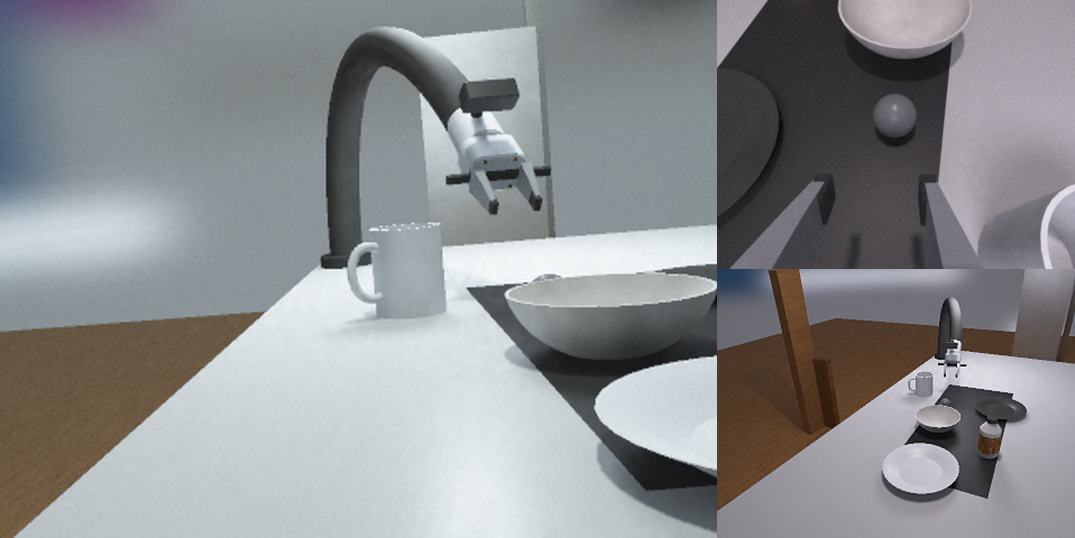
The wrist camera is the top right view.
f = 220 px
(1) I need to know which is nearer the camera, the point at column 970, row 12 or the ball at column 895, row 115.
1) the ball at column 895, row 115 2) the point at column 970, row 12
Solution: 1
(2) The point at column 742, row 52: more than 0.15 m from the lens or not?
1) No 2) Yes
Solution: 2
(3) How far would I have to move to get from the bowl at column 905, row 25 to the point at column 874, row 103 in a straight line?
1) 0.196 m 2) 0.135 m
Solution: 2
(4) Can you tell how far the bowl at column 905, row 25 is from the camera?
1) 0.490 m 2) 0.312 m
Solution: 2
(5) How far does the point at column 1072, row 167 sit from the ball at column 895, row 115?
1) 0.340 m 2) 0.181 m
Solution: 2
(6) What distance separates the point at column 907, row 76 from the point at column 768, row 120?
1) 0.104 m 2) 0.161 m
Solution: 2
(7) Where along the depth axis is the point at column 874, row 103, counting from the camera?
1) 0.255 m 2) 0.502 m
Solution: 1
